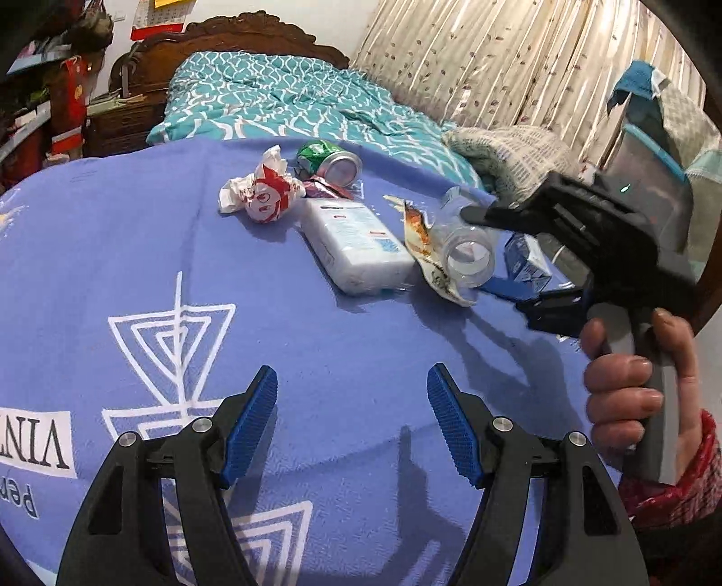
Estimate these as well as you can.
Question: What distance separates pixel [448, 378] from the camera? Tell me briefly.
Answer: Around 0.104 m.

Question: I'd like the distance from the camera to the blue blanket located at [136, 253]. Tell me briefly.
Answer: Close to 0.167 m.

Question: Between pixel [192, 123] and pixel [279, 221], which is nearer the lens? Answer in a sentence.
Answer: Pixel [279, 221] is in front.

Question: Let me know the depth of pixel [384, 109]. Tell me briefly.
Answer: 1.345 m.

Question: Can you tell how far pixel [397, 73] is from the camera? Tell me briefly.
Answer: Depth: 1.479 m.

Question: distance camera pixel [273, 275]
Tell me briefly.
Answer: Approximately 0.200 m.

